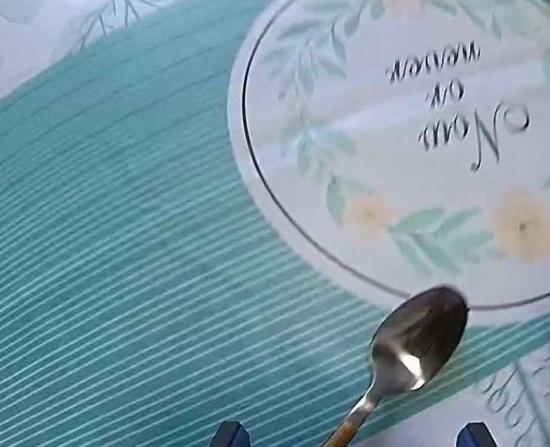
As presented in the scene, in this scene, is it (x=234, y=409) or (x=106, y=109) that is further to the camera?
(x=106, y=109)

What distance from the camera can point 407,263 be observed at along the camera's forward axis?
0.570ft

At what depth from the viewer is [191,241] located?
184 mm

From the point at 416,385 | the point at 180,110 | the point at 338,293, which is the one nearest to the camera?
the point at 416,385

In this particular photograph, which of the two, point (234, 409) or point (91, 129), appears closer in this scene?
point (234, 409)

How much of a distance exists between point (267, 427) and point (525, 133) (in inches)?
6.80

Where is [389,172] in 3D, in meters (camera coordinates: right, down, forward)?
(0.047, -0.022, 0.185)

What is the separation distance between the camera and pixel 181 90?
0.674 feet

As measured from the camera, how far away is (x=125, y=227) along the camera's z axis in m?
0.189

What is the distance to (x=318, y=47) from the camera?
8.11 inches

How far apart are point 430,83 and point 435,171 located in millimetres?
45

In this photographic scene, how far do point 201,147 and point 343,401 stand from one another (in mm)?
121

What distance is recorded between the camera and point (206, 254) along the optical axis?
0.597 feet

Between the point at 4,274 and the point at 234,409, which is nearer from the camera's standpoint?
the point at 234,409

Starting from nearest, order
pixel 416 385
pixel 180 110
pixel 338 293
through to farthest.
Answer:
pixel 416 385 < pixel 338 293 < pixel 180 110

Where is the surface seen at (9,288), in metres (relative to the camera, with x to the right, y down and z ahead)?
(-0.126, 0.024, 0.188)

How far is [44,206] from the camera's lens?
0.646 ft

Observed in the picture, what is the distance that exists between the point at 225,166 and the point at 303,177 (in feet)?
0.109

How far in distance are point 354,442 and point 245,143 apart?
0.426 feet

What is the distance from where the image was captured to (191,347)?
172 mm

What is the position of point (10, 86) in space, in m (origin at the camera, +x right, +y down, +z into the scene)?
(-0.152, -0.085, 0.222)

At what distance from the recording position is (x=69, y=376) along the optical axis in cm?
17.4

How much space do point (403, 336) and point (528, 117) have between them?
12.5cm
